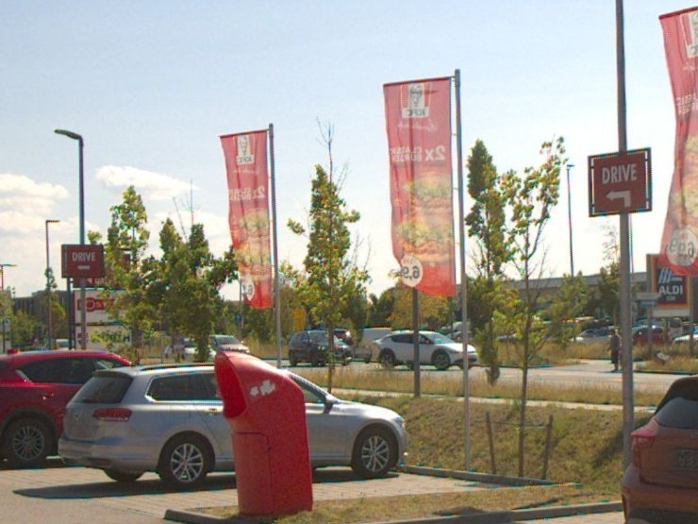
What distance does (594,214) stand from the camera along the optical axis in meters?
17.3

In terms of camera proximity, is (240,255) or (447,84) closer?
(447,84)

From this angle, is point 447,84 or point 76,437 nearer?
point 76,437

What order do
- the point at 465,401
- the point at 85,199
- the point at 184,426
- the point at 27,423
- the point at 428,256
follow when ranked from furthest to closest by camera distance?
the point at 465,401 → the point at 85,199 → the point at 428,256 → the point at 27,423 → the point at 184,426

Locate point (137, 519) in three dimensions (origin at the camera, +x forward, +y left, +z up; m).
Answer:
(15.00, 2.10, -2.43)

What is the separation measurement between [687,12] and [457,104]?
251 inches

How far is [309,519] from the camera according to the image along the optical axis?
1385 cm

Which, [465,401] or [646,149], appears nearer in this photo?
[646,149]

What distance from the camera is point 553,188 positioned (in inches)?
987

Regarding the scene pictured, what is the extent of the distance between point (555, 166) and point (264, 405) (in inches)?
478

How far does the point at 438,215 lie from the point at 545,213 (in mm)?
3979

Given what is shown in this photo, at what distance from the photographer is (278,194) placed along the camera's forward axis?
117 feet

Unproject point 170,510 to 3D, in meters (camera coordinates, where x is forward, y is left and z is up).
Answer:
(16.03, 1.90, -2.50)

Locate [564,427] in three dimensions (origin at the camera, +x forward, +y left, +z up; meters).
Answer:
(29.40, -4.18, -3.05)

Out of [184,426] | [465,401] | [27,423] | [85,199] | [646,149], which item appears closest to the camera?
[646,149]

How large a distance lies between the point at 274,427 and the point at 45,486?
6.20m

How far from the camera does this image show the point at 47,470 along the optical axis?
21.9m

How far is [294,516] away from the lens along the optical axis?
1383 cm

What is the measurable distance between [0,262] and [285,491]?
56.6 meters

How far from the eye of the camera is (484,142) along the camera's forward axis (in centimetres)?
4240

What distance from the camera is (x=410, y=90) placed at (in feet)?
96.9

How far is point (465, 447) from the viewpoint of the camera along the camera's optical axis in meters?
31.7

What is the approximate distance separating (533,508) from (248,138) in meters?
22.1
